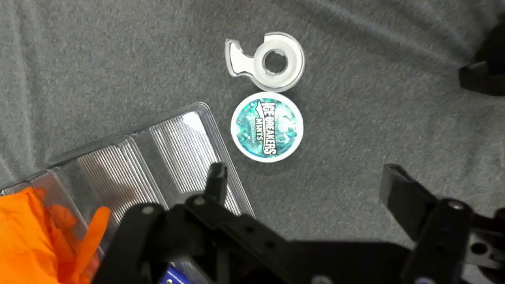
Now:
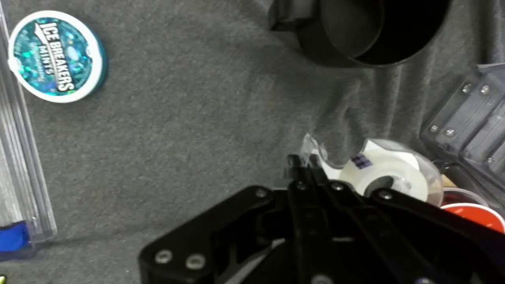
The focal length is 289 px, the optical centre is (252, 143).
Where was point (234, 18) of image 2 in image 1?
[409, 74]
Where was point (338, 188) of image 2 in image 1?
on the gripper
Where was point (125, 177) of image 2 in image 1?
[325, 224]
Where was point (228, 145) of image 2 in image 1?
hidden
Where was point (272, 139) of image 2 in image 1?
[460, 171]
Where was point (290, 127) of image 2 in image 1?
[479, 157]
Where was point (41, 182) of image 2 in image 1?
hidden
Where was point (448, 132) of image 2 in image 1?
out of view
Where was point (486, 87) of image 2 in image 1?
out of view
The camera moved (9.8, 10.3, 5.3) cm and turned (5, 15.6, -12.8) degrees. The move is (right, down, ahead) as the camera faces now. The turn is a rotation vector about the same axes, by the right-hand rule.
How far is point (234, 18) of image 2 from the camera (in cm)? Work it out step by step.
In image 1: (409, 74)
Lens distortion: small
Corrected for the turn = (409, 74) rotated by (-5, -15.6, 12.8) degrees = (325, 130)
Shift in y = 130 − 18 = 112 px
Pixels from centre = 130 − 143 = -13 px
Depth = (focal length × move down − pixels from centre × move ahead) ÷ shift = (289 × 10.3 − (-13) × 5.3) ÷ 112 = (2976.7 − (-68.9)) ÷ 112 = 3045.6 ÷ 112 = 27.2 cm
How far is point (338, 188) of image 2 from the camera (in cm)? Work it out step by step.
In image 1: it moves with the camera, so can't triangulate
Depth ≈ 12.6 cm
